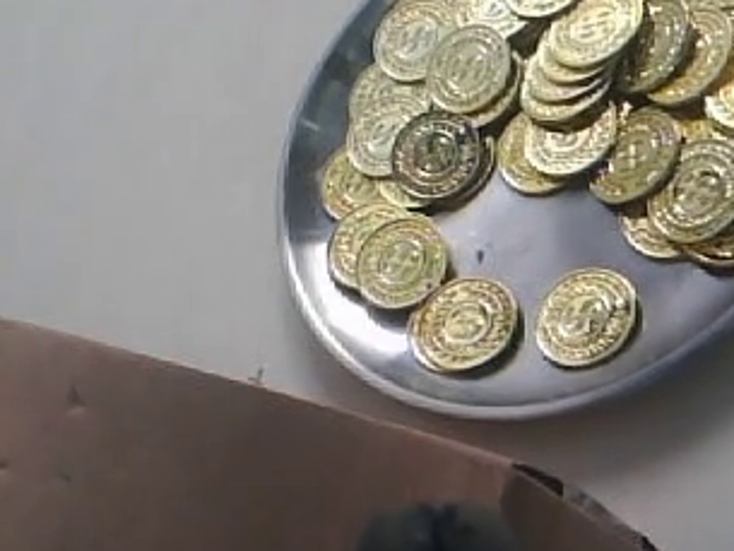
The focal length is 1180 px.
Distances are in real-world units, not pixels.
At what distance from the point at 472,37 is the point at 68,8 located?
0.763ft

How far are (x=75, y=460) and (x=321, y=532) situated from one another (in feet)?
0.256

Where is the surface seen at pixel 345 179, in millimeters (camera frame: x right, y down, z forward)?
(-8, -35, 436)

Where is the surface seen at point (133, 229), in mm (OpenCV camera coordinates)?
(-95, -19, 489)

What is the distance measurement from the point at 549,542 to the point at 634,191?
14.9 cm

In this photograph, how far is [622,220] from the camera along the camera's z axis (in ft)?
1.232

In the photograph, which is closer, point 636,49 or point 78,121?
point 636,49

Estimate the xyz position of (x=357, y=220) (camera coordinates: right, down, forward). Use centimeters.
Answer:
(-0.3, -2.0, 42.3)

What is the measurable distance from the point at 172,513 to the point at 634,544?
114 millimetres

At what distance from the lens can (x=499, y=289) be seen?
1.268 feet

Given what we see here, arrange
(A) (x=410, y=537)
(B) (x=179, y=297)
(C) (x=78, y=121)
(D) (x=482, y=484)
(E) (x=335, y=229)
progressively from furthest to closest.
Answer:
(C) (x=78, y=121)
(B) (x=179, y=297)
(E) (x=335, y=229)
(D) (x=482, y=484)
(A) (x=410, y=537)

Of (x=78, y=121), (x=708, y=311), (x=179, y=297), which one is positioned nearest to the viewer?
(x=708, y=311)

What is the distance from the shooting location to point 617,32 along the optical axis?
1.288ft

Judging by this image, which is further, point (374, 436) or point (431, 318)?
point (431, 318)

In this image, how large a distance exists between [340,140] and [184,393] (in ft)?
0.557

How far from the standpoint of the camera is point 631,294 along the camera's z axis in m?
0.361

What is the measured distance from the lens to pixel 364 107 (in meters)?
0.443

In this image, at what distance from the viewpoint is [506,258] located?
1.289 feet

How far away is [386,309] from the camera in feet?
1.319

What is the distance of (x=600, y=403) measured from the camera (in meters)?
0.343

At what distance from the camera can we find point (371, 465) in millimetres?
263

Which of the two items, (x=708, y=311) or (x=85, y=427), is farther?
(x=708, y=311)

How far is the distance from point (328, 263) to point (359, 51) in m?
0.087
